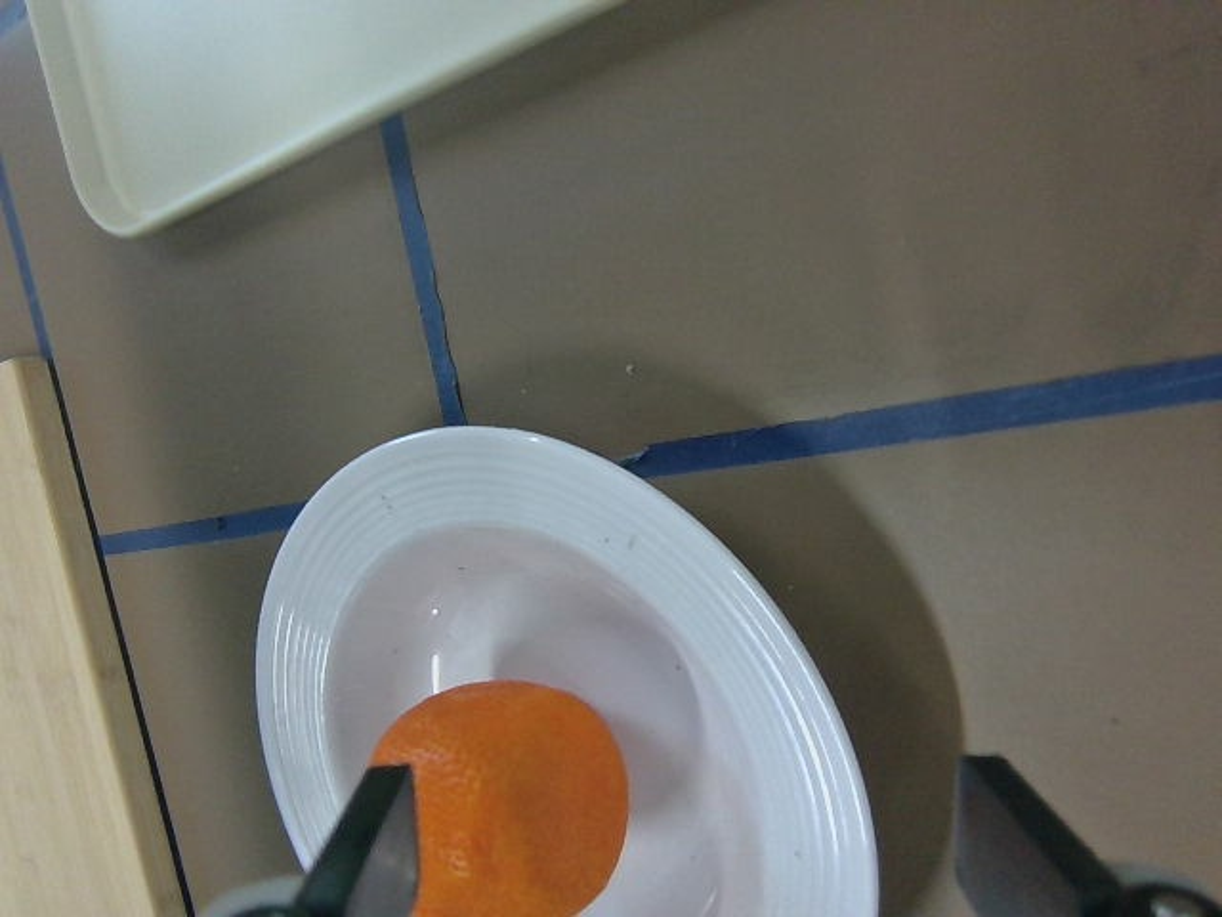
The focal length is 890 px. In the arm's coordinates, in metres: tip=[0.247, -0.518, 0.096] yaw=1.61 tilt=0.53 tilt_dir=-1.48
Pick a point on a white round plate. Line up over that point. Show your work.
White round plate: pixel (468, 553)
Where the gripper would land: (798, 663)
Offset right in the picture ≈ -0.111 m
Offset up in the picture ≈ 0.013 m
Picture right, in the arm's axes = (cos(yaw), sin(yaw)) = (cos(1.61), sin(1.61)) = (-0.039, 0.999)
Picture up, in the arm's axes = (-sin(yaw), cos(yaw)) = (-0.999, -0.039)
Move = offset right × picture right + offset up × picture up = -0.111 × (-0.039, 0.999) + 0.013 × (-0.999, -0.039) = (-0.009, -0.111) m
New position = tip + move = (0.247, -0.518) + (-0.009, -0.111) = (0.238, -0.629) m
Distance to move = √((-0.009)² + (-0.111)²) = 0.111 m
Lined up to begin with (within 0.02 m)? 0.111 ≥ 0.02, so no
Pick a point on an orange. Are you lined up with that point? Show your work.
Orange: pixel (516, 763)
Where the gripper would land: (798, 663)
Offset right in the picture ≈ -0.073 m
Offset up in the picture ≈ -0.036 m
Picture right, in the arm's axes = (cos(yaw), sin(yaw)) = (cos(1.61), sin(1.61)) = (-0.039, 0.999)
Picture up, in the arm's axes = (-sin(yaw), cos(yaw)) = (-0.999, -0.039)
Move = offset right × picture right + offset up × picture up = -0.073 × (-0.039, 0.999) + (-0.036) × (-0.999, -0.039) = (0.039, -0.072) m
New position = tip + move = (0.247, -0.518) + (0.039, -0.072) = (0.286, -0.590) m
Distance to move = √(0.039² + (-0.072)²) = 0.082 m
Lined up (within 0.02 m)? 0.082 ≥ 0.02, so no
